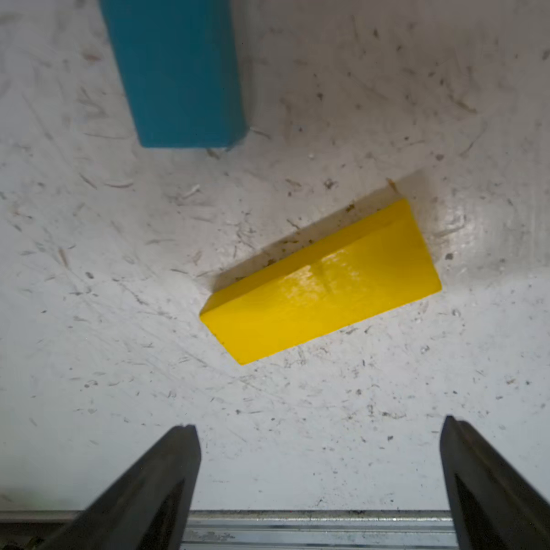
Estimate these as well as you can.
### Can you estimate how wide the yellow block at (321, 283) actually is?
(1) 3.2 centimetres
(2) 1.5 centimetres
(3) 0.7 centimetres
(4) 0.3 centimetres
1

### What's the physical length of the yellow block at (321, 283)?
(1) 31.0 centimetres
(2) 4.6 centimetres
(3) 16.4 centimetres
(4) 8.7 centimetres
4

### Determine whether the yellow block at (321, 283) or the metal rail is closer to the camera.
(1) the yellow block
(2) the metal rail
1

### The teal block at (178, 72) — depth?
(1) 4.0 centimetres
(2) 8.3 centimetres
2

